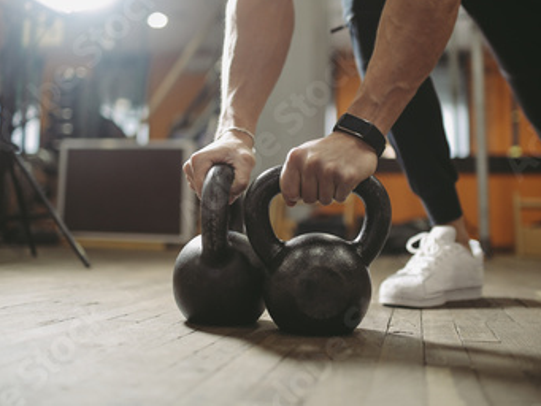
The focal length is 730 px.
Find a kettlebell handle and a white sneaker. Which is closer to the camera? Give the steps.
Kettlebell handle: pixel (276, 246), depth ≈ 118.7 cm
White sneaker: pixel (435, 271), depth ≈ 156.2 cm
Compare the depths: 118.7 < 156.2
Answer: kettlebell handle
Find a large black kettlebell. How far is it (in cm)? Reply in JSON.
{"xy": [316, 264], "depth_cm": 113.3}
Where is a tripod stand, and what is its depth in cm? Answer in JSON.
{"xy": [5, 137], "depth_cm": 247.8}
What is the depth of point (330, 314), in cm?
113.9
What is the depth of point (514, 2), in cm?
169.3
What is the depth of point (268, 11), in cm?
139.0
